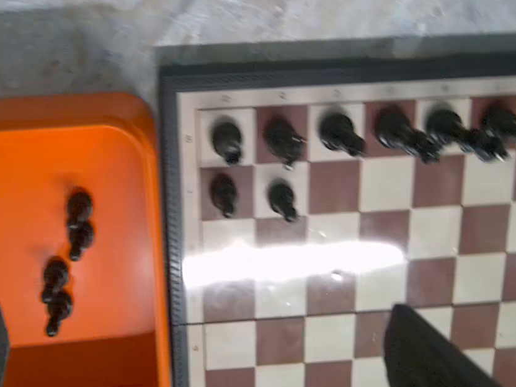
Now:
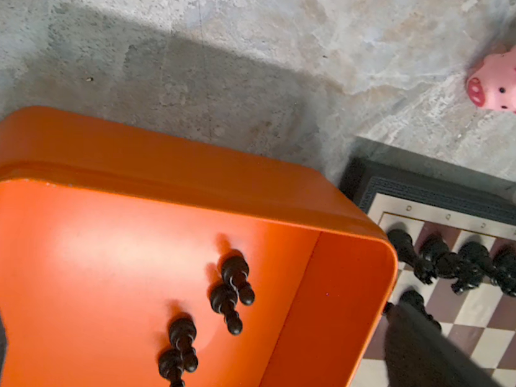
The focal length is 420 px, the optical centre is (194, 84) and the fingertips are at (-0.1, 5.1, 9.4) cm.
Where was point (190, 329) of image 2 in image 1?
[61, 273]
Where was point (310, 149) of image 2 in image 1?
[110, 73]
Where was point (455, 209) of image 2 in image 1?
[287, 84]
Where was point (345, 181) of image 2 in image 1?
[159, 93]
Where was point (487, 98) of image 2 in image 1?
out of view
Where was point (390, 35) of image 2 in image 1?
out of view
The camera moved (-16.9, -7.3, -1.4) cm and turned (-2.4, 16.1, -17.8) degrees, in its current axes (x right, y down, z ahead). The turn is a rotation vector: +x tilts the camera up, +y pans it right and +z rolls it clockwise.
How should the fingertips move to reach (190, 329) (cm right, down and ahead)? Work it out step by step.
Same point in image 1: (61, 273)
Lens distortion: small
With the camera's turn undone = (61, 273) rotated by (2.4, -16.1, 17.8) degrees = (-141, 205)
Disparity in x = -141 − 190 = -331 px
Pixels from centre = -141 − 194 = -335 px
Depth = (focal length × move right − pixels from centre × move ahead) ÷ disparity = (420 × (-16.9) − (-335) × (-1.4)) ÷ (-331) = (-7098 − 469) ÷ (-331) = -7567 ÷ (-331) = 22.9 cm
Right of the camera ≈ -0.2 cm
Down from the camera ≈ 12.5 cm
Offset = (right, down, depth) − fingertips = (-0.2, 12.5, 22.9) − (-0.1, 5.1, 9.4) = (-0.1, 7.4, 13.5) cm
Between the fingers? no
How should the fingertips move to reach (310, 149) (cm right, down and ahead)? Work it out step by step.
Same point in image 1: (110, 73)
Lens distortion: small
With the camera's turn undone = (110, 73) rotated by (2.4, -16.1, 17.8) degrees = (-11, 6)
Disparity in x = -11 − 310 = -321 px
Pixels from centre = -11 − 194 = -205 px
Depth = (focal length × move right − pixels from centre × move ahead) ÷ disparity = (420 × (-16.9) − (-205) × (-1.4)) ÷ (-321) = (-7098 − 287) ÷ (-321) = -7385 ÷ (-321) = 23.0 cm
Right of the camera ≈ 6.3 cm
Down from the camera ≈ 3.3 cm
Offset = (right, down, depth) − fingertips = (6.3, 3.3, 23.0) − (-0.1, 5.1, 9.4) = (6.4, -1.8, 13.6) cm
Between the fingers? no
